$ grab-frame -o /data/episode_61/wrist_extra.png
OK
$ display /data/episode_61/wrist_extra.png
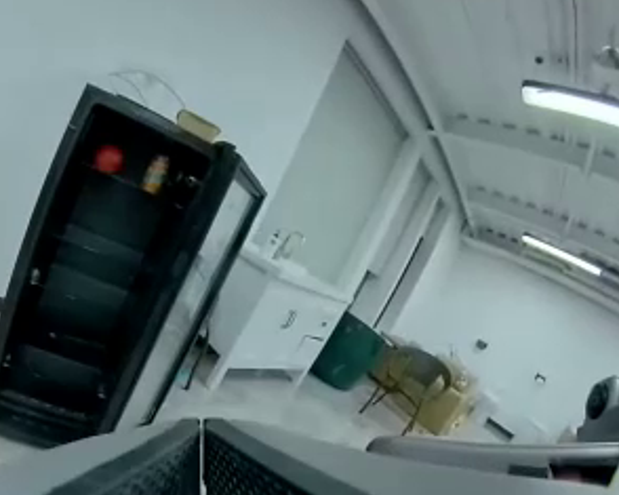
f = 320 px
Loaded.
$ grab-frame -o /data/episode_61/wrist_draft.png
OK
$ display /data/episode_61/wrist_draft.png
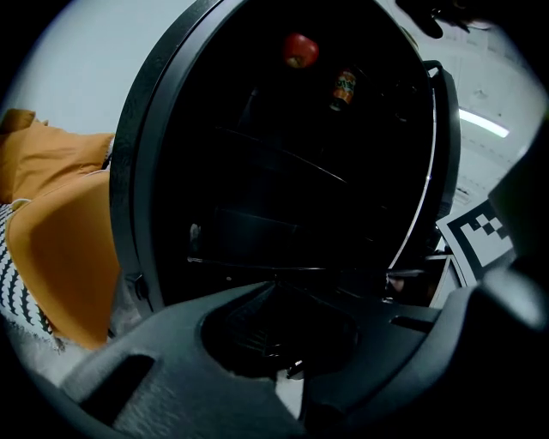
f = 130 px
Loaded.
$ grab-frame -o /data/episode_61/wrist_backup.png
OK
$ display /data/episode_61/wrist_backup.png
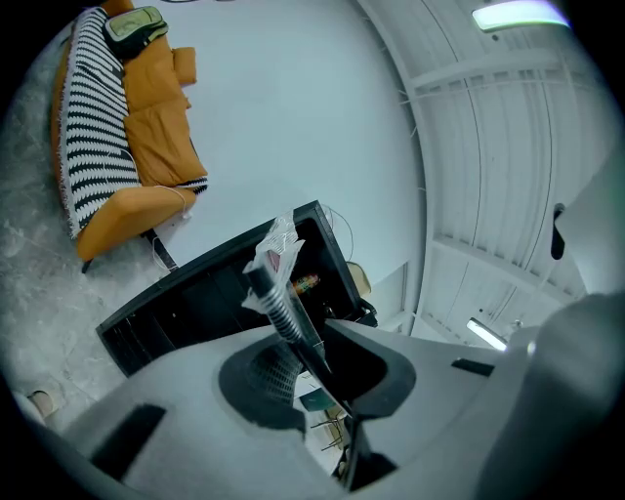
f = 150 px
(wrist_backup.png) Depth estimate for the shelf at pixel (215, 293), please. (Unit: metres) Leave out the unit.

0.57

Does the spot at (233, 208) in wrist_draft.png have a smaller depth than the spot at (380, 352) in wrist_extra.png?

Yes.

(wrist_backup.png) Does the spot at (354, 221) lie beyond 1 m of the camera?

Yes.

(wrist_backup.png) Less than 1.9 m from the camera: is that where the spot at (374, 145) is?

Yes.

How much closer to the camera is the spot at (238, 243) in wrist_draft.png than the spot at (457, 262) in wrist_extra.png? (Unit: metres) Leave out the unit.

5.31

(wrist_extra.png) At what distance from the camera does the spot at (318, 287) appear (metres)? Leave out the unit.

2.00

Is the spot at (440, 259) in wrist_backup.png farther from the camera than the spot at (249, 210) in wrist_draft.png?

Yes.

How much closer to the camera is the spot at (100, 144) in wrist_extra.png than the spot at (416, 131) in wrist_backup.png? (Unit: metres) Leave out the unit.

0.56

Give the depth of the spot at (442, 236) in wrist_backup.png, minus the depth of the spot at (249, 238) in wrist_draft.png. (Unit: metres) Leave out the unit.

1.27

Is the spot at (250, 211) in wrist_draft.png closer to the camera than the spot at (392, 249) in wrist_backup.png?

Yes.

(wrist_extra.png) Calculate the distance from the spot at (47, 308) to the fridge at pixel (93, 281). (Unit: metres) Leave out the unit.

0.20

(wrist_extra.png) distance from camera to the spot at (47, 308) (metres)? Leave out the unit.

0.80

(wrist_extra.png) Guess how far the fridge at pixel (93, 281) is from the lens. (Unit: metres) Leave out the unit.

0.86

